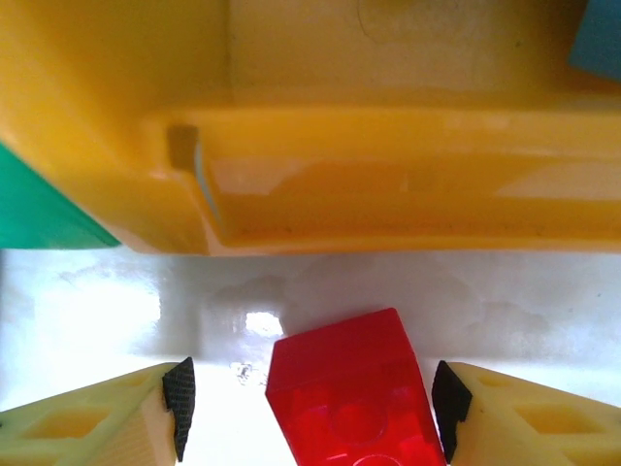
Query: How far must the arm move sideways so the gripper is aligned with the red lego at pixel <354, 393> in cm?
Result: Right 0.8 centimeters
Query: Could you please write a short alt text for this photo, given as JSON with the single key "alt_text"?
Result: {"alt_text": "A red block between two gripper fingers on a shiny pale surface, beside a yellow-orange plastic object."}
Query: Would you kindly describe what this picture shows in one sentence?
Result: The picture shows a close-up of a red block between two yellowish gripper fingers with dark tips, with a large yellow-orange plastic object behind it and a bit of green at the left.
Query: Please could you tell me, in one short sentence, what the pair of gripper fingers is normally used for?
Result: Gripper fingers are normally used for grasping and holding objects.
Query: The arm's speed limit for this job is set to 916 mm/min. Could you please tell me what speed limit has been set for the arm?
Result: The arm's speed limit is set to 916 mm/min.
